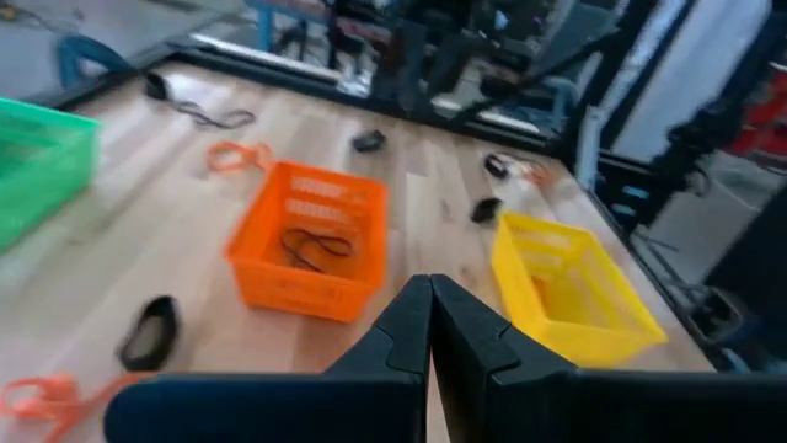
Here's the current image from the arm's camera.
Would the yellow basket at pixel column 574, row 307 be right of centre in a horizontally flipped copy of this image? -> No.
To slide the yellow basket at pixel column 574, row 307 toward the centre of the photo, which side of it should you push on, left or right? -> Right.
